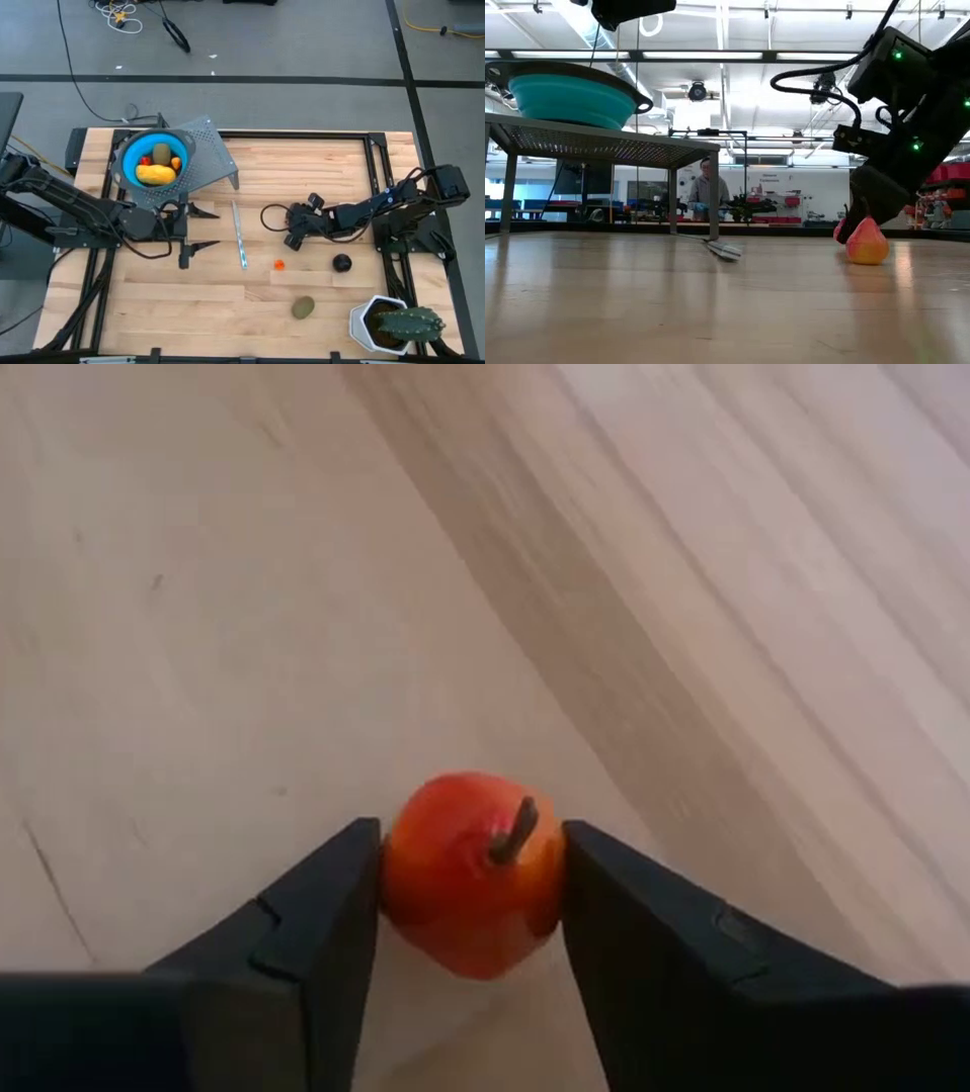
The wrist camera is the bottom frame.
Input: Depth estimate for the small orange-red ball located at (472, 876), please. Use a full sentence.
Output: The distance from the camera to the small orange-red ball located at (472, 876) is 9.0 cm.
Input: How much distance lies between the small orange-red ball located at (472, 876) and the spot at pixel (778, 798), point to point? Use a full sentence.
Output: The spot at pixel (778, 798) lies at a distance from the small orange-red ball located at (472, 876) of about 8.0 cm.
Input: So which is further, the spot at pixel (580, 462) or the spot at pixel (418, 1017)? Use a full sentence.
Output: Looking at the spot at pixel (580, 462) and the spot at pixel (418, 1017), the one further back is the spot at pixel (580, 462).
